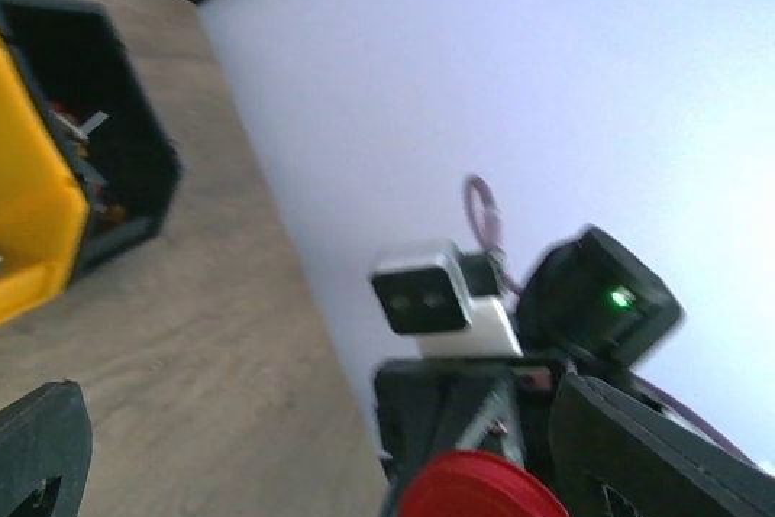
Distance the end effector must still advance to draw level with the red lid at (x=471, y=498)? 54 millimeters
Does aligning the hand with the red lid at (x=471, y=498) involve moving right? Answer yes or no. yes
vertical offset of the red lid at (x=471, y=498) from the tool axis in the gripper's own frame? 92 millimeters down
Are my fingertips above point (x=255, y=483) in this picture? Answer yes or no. yes
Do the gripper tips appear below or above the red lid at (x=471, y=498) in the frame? above
